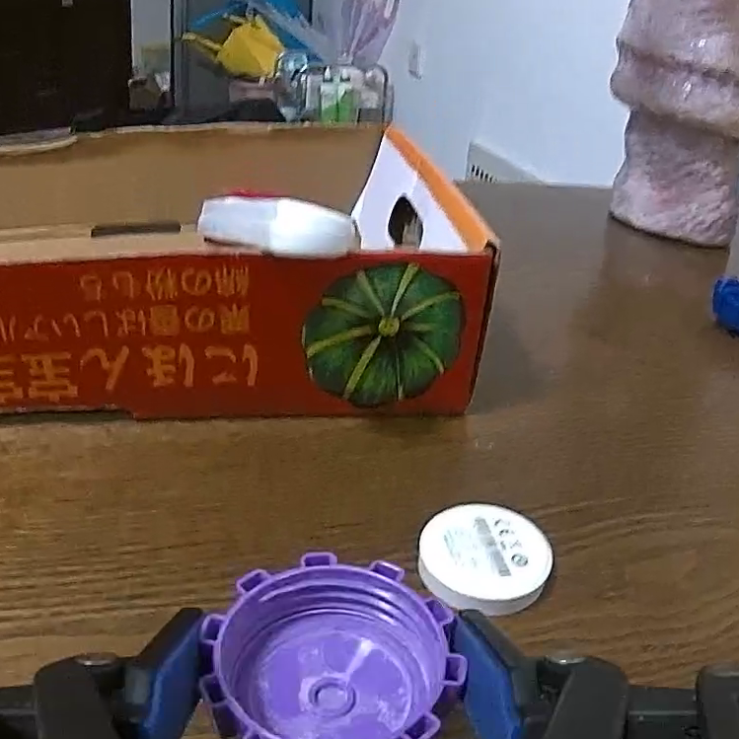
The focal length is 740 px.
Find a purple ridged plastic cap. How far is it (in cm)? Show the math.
Pixel: (333, 671)
Edges: (212, 651), (457, 699)
Size in the image = sqrt((457 - 212)^2 + (699 - 651)^2) = 250 px
Physical size: about 4.7 cm
Depth = focal length * physical size / size in the image = 740 * 4.7 / 250 = 13.9 cm
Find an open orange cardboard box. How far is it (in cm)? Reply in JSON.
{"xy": [102, 360], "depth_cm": 25.9}
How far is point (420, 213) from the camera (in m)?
0.34
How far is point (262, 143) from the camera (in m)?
0.43
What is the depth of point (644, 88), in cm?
46.2
